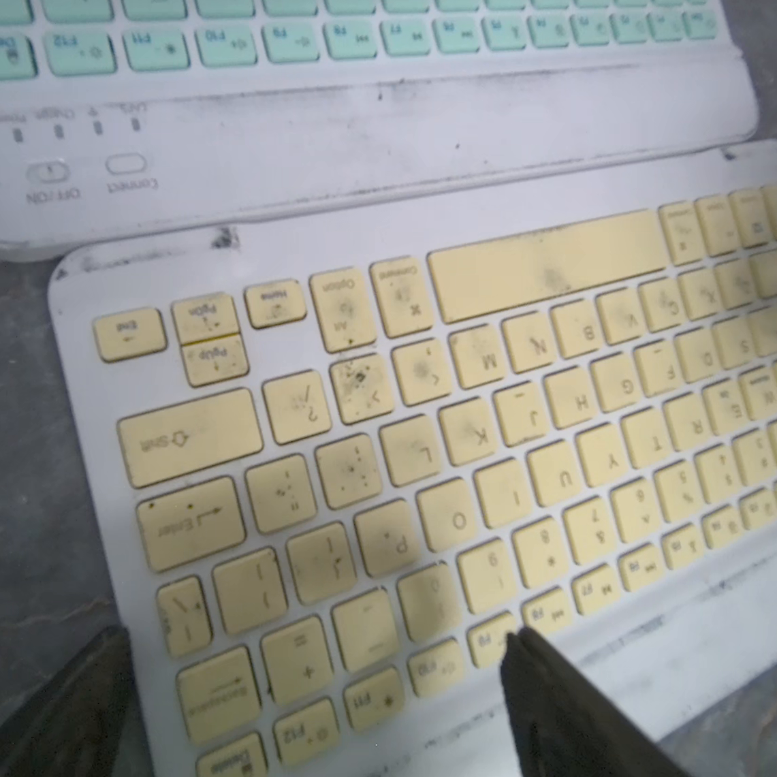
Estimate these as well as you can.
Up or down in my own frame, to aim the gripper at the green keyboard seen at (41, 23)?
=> up
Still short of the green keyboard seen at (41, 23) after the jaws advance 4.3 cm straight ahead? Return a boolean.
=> true
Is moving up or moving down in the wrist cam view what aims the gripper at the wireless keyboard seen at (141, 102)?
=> up
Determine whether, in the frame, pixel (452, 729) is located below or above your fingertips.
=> below
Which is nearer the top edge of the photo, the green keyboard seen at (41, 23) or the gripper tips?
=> the green keyboard seen at (41, 23)
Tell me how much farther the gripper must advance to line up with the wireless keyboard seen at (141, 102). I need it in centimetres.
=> 6.0
